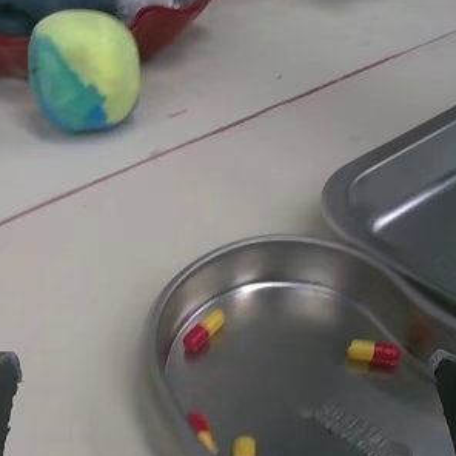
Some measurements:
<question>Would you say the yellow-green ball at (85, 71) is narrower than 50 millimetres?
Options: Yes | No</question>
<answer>No</answer>
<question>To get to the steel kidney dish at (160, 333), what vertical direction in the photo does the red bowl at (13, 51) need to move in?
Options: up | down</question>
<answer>down</answer>
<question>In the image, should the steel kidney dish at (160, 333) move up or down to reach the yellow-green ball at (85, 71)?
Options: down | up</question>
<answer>up</answer>
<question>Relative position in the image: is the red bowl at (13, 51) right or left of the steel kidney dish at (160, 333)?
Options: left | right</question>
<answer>left</answer>
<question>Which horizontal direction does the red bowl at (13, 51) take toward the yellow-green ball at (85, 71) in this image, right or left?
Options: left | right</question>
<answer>right</answer>
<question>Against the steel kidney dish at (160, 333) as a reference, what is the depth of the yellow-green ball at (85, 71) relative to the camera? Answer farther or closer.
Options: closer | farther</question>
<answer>farther</answer>
